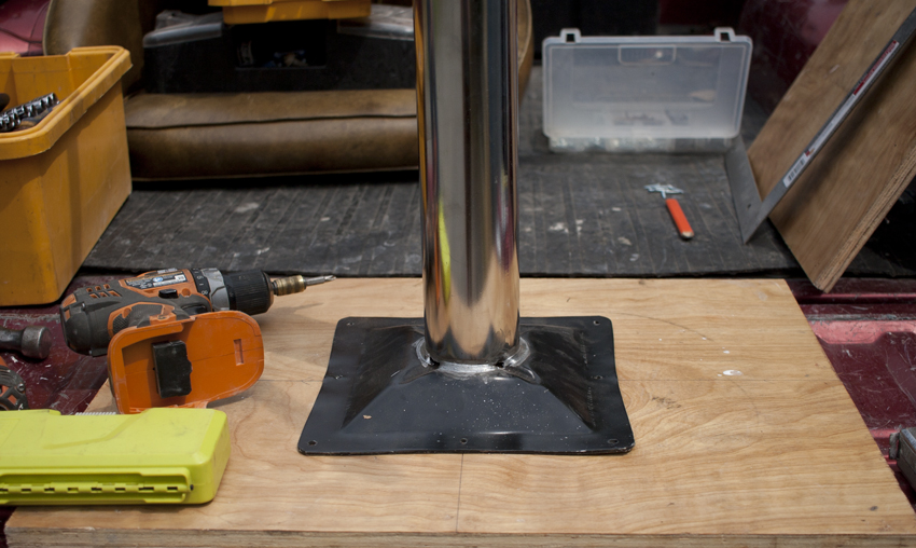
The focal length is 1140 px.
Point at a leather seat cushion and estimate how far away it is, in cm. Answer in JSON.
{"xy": [271, 133], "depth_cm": 151.2}
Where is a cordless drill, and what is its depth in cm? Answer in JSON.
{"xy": [166, 301], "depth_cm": 101.3}
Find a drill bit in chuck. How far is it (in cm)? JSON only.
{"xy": [297, 284], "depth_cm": 108.1}
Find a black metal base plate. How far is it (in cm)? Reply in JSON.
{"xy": [470, 403], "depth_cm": 96.3}
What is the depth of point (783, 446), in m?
0.936
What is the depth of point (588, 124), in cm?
166.5
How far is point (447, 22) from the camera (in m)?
0.885
